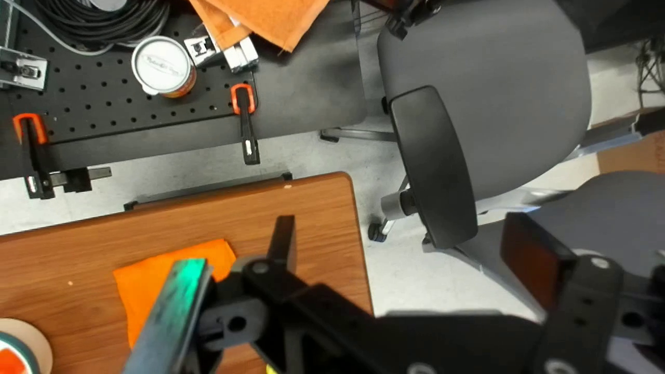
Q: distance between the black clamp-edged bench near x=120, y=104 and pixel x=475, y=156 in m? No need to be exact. 0.69 m.
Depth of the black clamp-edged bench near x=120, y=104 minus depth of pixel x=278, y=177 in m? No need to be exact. -0.75 m.
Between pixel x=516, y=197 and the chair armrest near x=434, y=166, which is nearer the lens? The chair armrest near x=434, y=166.
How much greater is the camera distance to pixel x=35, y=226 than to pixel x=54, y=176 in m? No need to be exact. 0.65 m.
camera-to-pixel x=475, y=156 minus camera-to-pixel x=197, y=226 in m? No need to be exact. 0.31 m.
